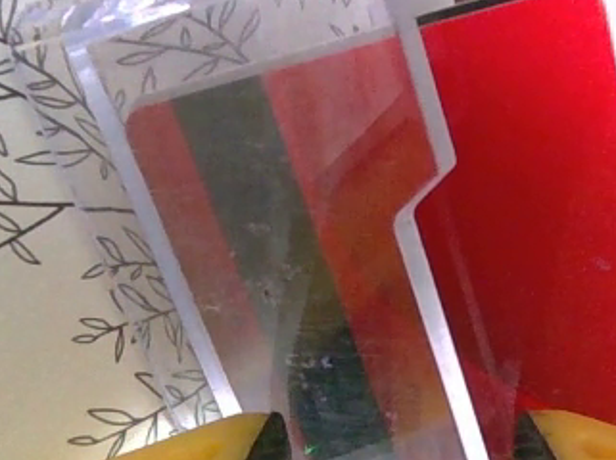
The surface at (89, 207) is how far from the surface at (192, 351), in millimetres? approx. 25 millimetres
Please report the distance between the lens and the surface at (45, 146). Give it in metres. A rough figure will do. approx. 0.09 metres
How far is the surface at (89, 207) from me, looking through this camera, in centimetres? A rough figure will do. approx. 10 centimetres
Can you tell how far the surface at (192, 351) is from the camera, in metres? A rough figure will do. approx. 0.11 metres
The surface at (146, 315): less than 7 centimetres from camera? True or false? false
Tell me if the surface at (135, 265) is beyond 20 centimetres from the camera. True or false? false
